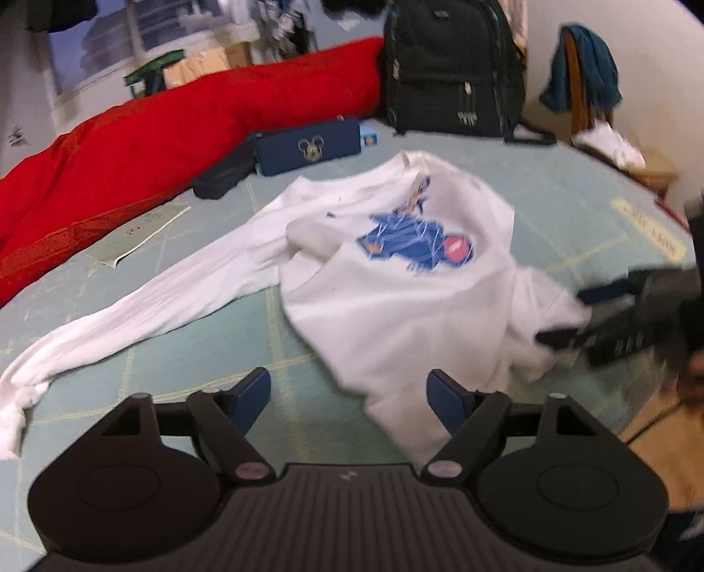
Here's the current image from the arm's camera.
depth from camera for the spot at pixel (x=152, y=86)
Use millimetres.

Estimated at 1267 millimetres.

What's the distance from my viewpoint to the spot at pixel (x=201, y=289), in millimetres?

Approximately 318 millimetres.

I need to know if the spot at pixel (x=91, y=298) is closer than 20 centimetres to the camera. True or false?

false

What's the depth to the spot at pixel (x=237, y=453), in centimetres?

It's 6.5 centimetres away.

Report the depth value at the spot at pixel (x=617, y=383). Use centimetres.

Looks like 19.5 centimetres.

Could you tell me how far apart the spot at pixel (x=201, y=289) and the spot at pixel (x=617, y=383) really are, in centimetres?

They're about 40.1 centimetres apart.

